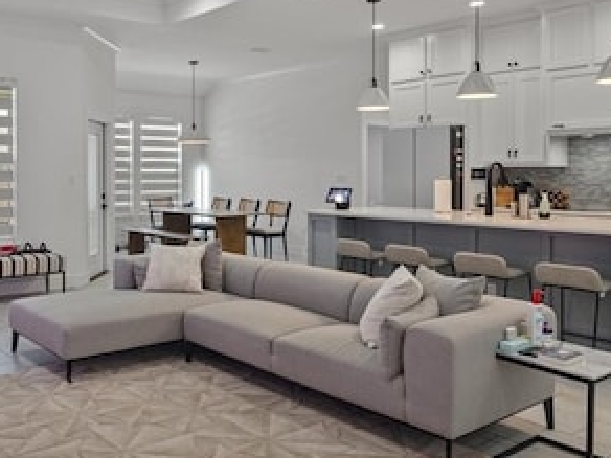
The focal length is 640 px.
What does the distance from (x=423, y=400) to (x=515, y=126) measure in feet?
15.4

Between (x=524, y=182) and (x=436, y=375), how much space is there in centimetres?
430

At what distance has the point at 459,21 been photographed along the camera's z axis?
741cm

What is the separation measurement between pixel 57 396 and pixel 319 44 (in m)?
6.00

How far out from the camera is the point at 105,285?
24.3 ft

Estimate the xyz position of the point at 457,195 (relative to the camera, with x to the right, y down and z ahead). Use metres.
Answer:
(1.57, -0.38, 7.35)

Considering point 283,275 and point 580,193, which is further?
point 580,193

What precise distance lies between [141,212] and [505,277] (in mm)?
7440

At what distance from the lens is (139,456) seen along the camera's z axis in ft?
10.2

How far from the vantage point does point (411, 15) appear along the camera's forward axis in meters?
7.09

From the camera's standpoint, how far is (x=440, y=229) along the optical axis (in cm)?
610

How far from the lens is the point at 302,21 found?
7.07 metres

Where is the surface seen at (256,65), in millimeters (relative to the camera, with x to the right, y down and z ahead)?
(-788, -2537, 9875)

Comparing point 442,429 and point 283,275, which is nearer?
point 442,429

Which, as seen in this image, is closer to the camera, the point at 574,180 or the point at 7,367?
the point at 7,367

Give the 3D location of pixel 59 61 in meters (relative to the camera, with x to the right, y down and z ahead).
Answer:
(-2.76, -1.88, 6.77)

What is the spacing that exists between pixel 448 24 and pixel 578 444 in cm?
515

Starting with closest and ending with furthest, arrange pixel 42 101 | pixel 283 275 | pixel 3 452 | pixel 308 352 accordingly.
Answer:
pixel 3 452, pixel 308 352, pixel 283 275, pixel 42 101

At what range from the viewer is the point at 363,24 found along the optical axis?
24.2 feet

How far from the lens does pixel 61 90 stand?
6834mm

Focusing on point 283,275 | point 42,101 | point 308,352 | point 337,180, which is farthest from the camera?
point 337,180

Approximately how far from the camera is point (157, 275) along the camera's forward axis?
4.90 m

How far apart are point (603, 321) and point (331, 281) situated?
88.4 inches
